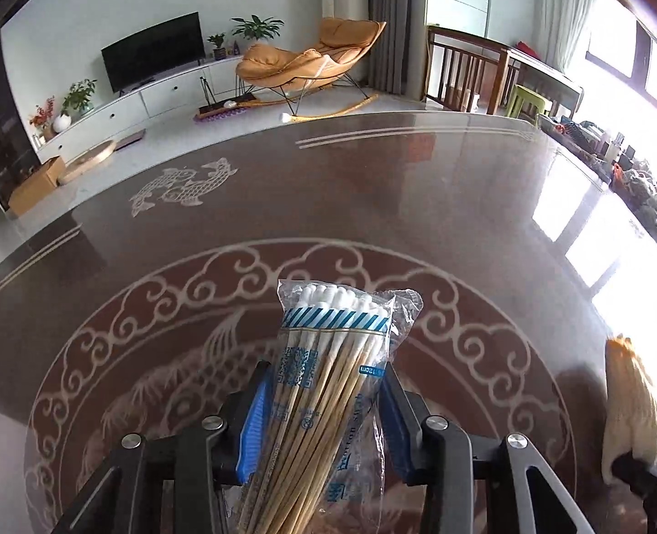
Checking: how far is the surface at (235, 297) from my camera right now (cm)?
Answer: 16.3 cm
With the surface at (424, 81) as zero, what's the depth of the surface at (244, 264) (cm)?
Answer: -156.9 cm
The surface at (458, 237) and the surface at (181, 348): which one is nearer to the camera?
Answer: the surface at (181, 348)
